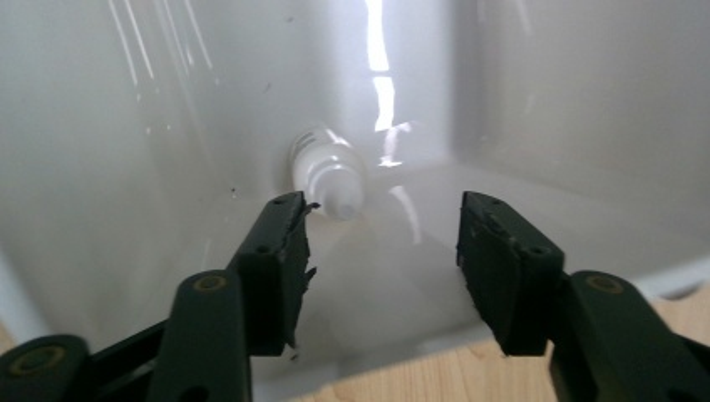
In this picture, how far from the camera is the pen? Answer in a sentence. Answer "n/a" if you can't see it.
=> n/a
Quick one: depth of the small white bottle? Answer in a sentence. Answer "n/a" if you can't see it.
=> Along the camera's viewing axis, the small white bottle is 16.5 cm out.
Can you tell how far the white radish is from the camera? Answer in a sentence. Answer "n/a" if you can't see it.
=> n/a
